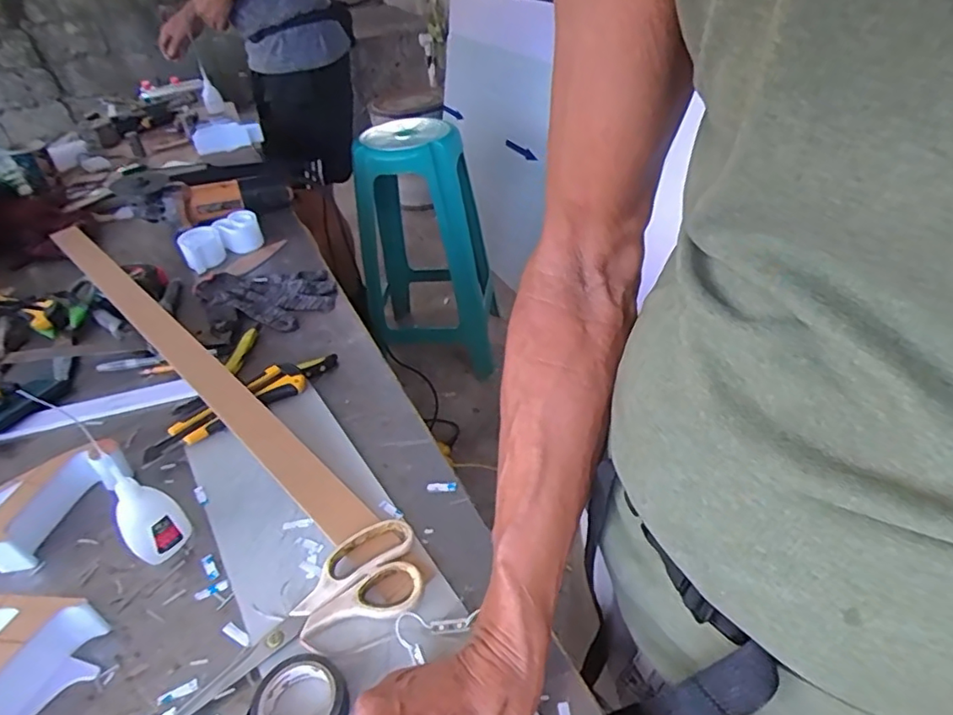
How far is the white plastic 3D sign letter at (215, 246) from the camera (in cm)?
91.4
